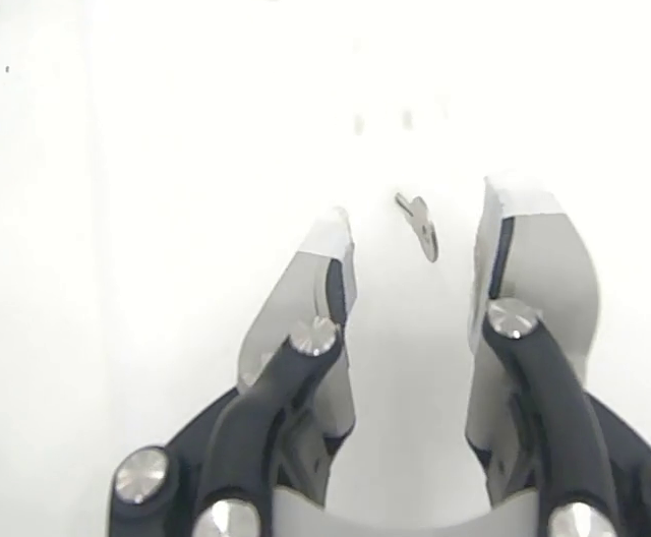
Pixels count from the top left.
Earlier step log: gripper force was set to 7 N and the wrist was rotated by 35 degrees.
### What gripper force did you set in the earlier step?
7 N

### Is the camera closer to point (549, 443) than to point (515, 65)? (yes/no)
Yes

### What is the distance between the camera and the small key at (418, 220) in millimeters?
152 mm

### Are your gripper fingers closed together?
No, they are spread apart.

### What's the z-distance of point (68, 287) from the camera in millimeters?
181 mm

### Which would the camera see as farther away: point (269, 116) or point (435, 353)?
Point (269, 116)

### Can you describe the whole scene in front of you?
The view is almost entirely a bright, plain white surface, with a small silvery key lying near the middle. Two grey gripper fingers with whitish tips reach in from the bottom, held apart on black linkages with shiny metal pivots.

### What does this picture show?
A two-fingered gripper is held open over a bright white surface with a small metal key lying on it.

